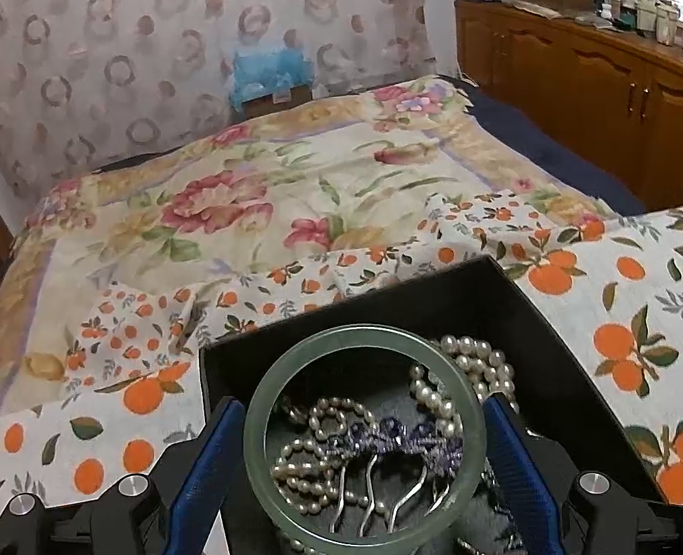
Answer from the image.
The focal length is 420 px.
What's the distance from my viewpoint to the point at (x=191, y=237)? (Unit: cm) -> Depth: 83.1 cm.
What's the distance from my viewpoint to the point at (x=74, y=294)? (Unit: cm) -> Depth: 72.9 cm.
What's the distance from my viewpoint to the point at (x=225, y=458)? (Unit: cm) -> Depth: 9.7 cm.
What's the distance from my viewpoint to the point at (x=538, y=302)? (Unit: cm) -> Depth: 21.8 cm.
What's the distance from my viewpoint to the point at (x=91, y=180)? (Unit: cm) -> Depth: 108.2 cm.
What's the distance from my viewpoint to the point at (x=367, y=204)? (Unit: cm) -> Depth: 81.3 cm.
